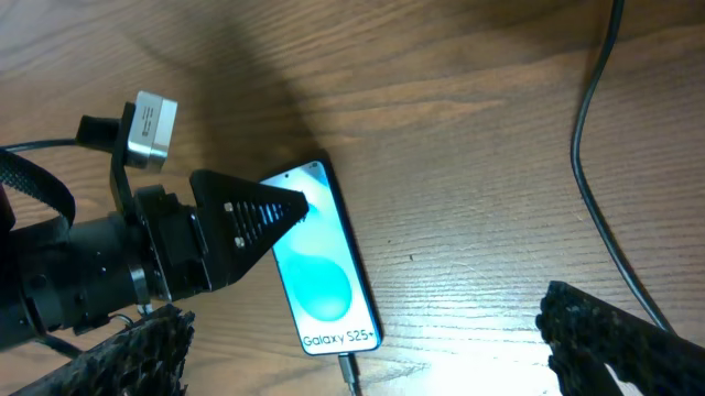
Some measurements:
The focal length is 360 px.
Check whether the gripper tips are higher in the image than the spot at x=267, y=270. no
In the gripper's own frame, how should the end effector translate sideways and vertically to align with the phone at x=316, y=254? left 2.7 cm / down 9.2 cm
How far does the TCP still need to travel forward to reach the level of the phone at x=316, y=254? 17.3 cm
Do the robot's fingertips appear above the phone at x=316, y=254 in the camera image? no
